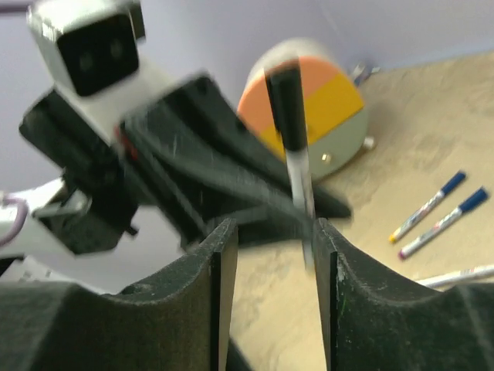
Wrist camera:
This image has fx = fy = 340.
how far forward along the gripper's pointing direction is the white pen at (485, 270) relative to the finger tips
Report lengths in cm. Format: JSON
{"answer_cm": 7.9}
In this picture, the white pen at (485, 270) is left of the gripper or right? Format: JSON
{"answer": "right"}
